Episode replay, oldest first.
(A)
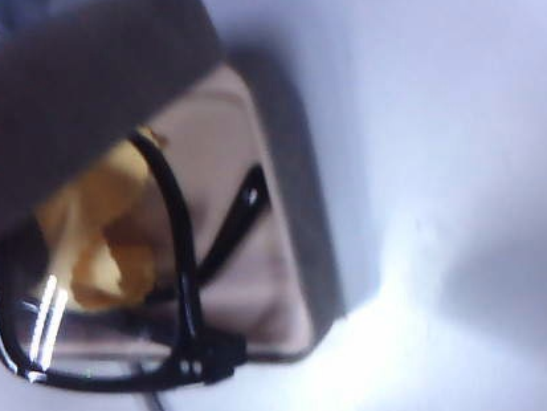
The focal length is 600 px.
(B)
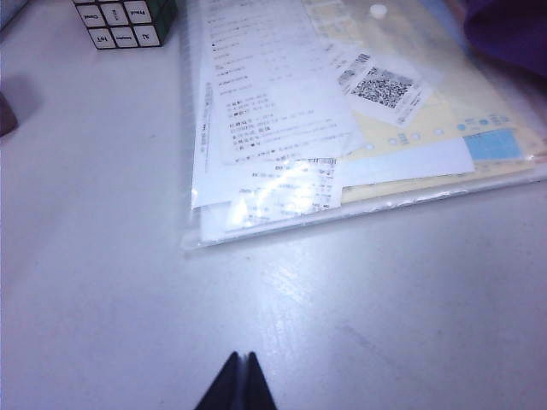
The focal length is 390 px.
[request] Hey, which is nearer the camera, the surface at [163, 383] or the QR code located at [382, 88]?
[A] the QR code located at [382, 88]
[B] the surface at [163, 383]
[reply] [B]
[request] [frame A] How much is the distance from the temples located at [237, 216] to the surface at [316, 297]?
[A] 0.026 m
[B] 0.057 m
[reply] [A]
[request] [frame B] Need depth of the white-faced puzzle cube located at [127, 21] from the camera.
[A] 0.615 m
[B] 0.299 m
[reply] [B]
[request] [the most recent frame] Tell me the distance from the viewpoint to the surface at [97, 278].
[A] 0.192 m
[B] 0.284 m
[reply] [A]
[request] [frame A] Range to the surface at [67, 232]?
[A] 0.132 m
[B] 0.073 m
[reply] [A]
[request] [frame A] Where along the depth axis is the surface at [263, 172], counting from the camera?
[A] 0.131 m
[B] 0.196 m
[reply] [A]
